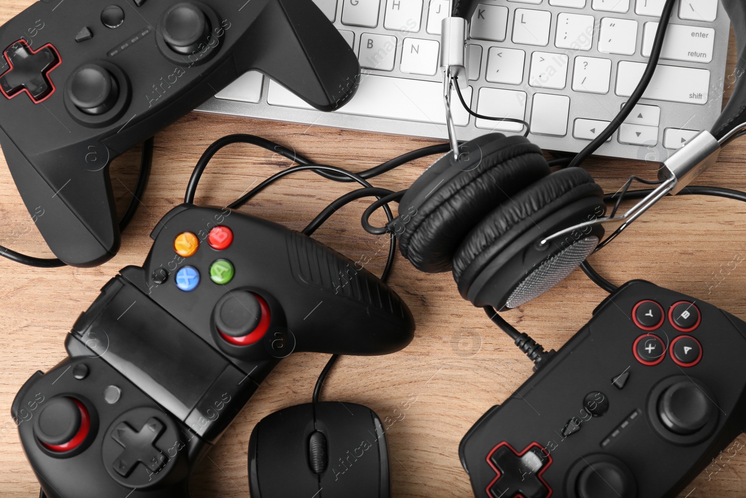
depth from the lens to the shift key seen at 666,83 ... 30.4 cm.
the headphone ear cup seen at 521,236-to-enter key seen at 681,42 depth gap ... 5.8 cm.
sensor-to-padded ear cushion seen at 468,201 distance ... 25.1 cm.
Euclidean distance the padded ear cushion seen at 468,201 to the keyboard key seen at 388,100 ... 8.1 cm.
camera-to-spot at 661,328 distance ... 27.4 cm.
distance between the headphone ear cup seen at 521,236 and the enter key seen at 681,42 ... 13.7 cm.
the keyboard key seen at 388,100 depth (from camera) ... 30.8 cm.
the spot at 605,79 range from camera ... 30.5 cm.
